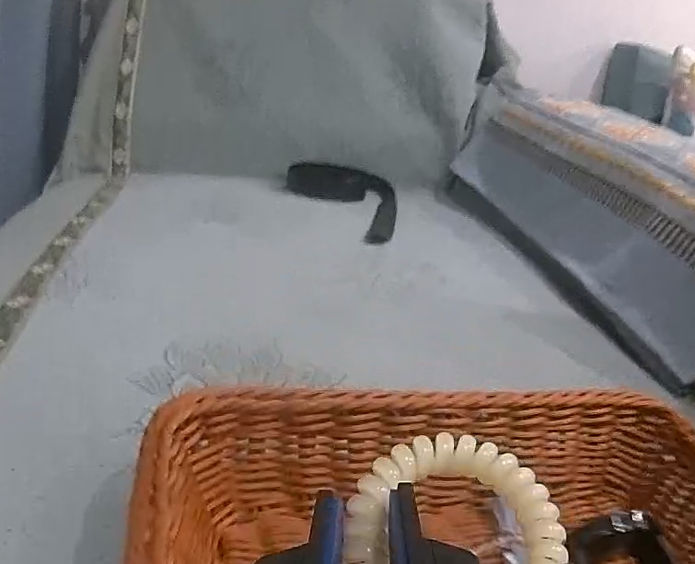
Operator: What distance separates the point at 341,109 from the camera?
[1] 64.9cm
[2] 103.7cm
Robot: 2
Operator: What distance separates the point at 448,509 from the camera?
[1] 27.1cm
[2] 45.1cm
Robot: 1
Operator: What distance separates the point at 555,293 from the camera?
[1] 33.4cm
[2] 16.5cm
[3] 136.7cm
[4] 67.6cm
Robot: 4
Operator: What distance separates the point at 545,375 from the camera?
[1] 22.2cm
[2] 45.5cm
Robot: 2
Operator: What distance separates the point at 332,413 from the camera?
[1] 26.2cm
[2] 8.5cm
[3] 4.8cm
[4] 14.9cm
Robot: 1
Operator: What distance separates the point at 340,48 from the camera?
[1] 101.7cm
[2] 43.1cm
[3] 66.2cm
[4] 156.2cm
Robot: 1
